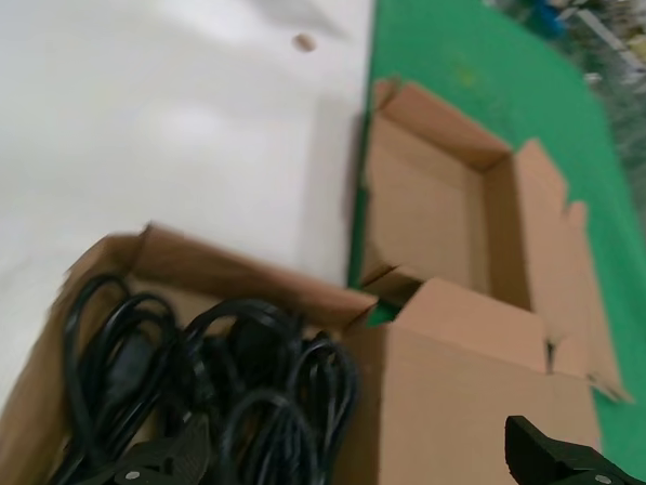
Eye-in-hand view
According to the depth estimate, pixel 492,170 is 55.2 cm from the camera.
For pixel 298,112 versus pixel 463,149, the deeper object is pixel 463,149.
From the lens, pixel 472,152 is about 54.3 cm away.
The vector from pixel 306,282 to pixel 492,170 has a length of 36.1 cm.
